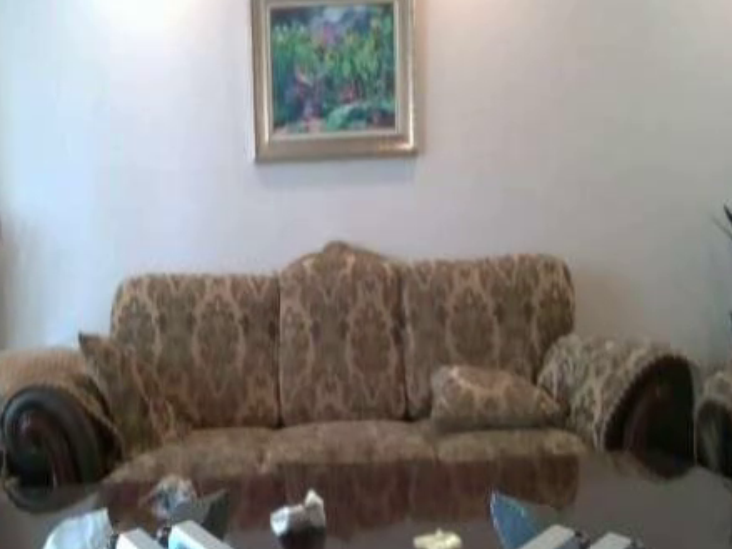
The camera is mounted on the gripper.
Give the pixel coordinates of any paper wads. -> (x=299, y=514)
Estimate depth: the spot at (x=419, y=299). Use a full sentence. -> The distance between the lens and the spot at (x=419, y=299) is 7.8 ft.
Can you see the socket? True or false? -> False.
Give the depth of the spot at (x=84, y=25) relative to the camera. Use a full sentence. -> Along the camera's viewing axis, the spot at (x=84, y=25) is 8.6 ft out.
